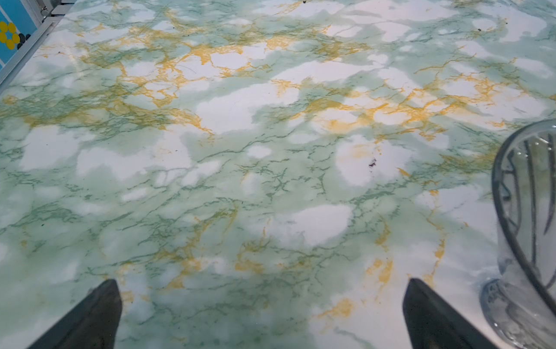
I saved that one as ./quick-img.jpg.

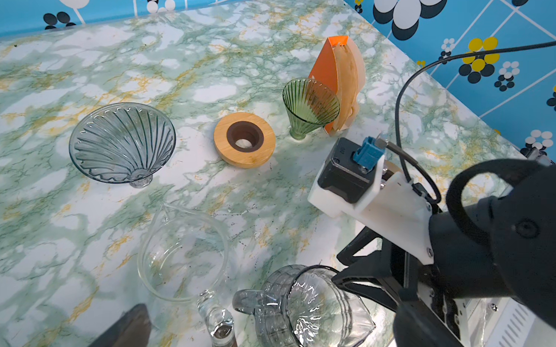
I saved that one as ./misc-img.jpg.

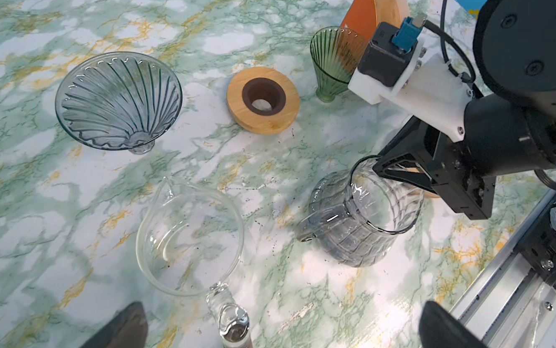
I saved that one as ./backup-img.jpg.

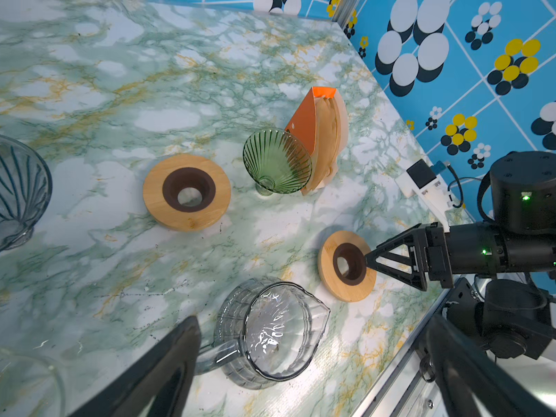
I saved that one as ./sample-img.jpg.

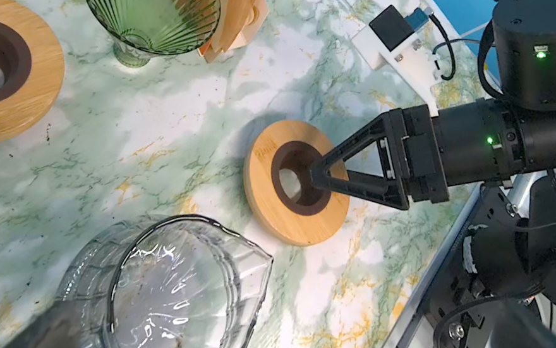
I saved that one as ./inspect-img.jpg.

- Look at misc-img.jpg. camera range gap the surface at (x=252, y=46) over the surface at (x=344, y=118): 9.8 centimetres
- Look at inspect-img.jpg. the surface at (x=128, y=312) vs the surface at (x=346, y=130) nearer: the surface at (x=128, y=312)
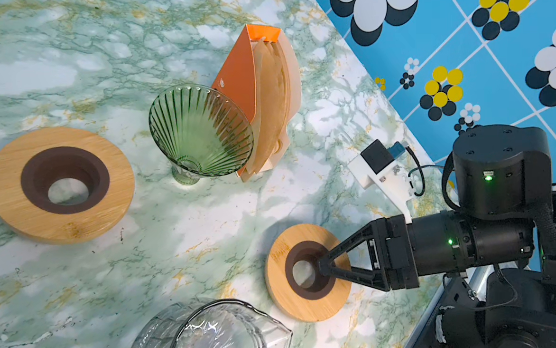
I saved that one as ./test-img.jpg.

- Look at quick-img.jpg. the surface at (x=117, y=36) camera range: 29.3 centimetres
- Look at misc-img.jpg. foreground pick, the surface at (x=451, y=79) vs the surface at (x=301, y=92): the surface at (x=301, y=92)
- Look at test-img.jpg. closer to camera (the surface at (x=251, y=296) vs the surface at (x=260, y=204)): the surface at (x=251, y=296)
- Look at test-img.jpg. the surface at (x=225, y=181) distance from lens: 38.3 centimetres
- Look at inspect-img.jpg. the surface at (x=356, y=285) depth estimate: 39.7 centimetres
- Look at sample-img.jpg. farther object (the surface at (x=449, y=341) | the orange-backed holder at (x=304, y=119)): the orange-backed holder at (x=304, y=119)
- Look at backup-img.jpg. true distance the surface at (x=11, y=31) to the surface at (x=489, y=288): 70.1 centimetres
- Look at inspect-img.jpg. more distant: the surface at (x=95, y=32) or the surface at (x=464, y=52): the surface at (x=464, y=52)
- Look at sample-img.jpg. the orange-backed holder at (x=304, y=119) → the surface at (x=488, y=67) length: 46.5 centimetres
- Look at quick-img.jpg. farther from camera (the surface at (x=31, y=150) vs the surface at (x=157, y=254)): the surface at (x=31, y=150)
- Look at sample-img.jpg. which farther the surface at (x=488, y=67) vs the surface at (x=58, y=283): the surface at (x=488, y=67)
